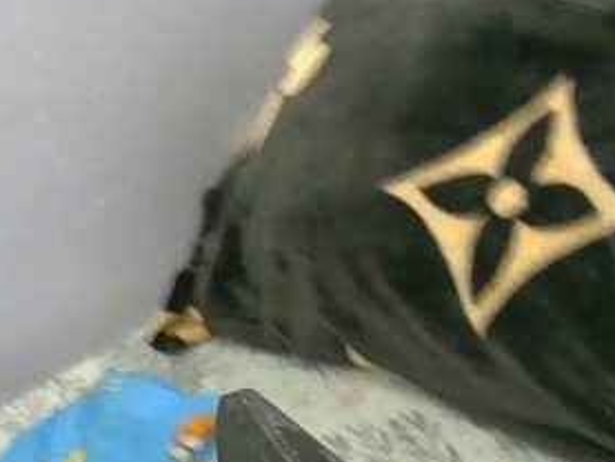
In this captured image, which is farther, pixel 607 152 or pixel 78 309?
pixel 78 309

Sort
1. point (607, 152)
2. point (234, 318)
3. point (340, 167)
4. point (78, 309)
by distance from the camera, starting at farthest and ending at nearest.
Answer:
point (78, 309)
point (234, 318)
point (340, 167)
point (607, 152)

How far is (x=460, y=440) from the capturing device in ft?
2.299

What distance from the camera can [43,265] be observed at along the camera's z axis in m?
0.872

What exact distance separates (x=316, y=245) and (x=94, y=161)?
274 millimetres

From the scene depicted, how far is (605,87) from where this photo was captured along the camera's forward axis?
61.5cm

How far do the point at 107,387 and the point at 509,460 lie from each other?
0.321 m

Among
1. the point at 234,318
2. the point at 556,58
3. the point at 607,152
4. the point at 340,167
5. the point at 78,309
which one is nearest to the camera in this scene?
the point at 607,152

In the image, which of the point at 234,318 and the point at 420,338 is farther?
the point at 234,318

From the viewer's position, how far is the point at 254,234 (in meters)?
0.763

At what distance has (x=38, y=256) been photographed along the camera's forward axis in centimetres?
86.8

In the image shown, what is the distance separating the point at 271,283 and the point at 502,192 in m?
0.207

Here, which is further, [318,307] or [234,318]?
[234,318]

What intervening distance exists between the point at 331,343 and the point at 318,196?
0.397 ft

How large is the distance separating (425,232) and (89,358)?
0.369 m

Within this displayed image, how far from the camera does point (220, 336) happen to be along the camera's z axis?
842 mm

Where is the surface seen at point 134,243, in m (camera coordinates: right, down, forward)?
(-0.170, 0.011, 0.932)

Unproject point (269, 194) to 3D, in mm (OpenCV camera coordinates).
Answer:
(-32, -28, 748)

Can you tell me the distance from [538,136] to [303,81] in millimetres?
210

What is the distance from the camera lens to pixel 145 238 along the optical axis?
3.079 ft

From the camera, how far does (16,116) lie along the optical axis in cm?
81.7

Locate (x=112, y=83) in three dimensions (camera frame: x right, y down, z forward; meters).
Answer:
(-0.178, -0.135, 0.867)

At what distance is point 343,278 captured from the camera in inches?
27.36
